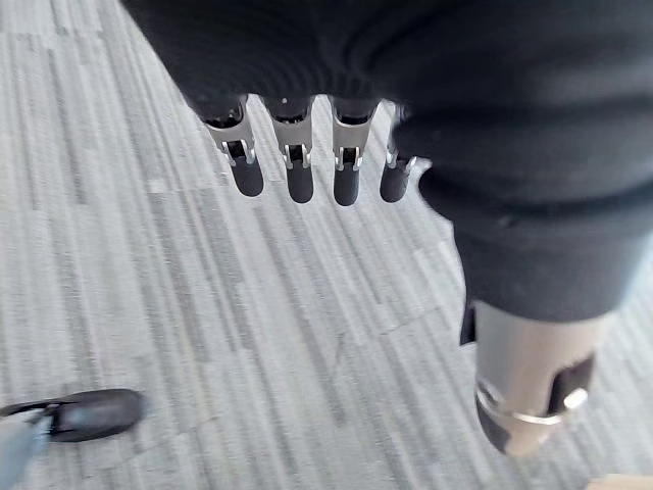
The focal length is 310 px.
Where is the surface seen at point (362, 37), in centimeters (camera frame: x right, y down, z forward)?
(0.4, -2.9, 4.2)

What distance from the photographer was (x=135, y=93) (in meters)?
0.723

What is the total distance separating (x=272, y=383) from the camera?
0.590 m

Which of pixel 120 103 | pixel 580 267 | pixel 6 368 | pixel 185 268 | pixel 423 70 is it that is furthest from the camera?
pixel 120 103

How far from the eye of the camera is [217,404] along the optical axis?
1.764 ft

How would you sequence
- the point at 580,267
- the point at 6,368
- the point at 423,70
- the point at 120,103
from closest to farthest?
the point at 423,70 < the point at 580,267 < the point at 6,368 < the point at 120,103

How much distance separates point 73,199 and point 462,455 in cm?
95.4

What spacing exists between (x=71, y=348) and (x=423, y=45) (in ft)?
2.092

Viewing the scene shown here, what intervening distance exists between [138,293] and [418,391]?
0.620m

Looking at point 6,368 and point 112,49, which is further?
point 112,49

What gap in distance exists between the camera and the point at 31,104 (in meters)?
0.610

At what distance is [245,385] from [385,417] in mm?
303

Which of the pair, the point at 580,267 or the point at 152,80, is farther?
the point at 152,80

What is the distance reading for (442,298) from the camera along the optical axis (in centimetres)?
88.9

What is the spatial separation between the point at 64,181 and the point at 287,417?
1.979ft

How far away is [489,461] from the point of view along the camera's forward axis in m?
0.728

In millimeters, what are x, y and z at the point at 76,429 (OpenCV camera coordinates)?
(-372, 249, 442)

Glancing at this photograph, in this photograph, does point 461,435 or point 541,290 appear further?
point 461,435

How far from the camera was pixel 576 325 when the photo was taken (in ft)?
0.264

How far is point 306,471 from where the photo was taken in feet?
1.824

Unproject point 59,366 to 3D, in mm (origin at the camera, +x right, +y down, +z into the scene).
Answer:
(-418, 169, 468)

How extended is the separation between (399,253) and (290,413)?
0.501 meters

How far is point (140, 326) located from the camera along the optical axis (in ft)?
1.759
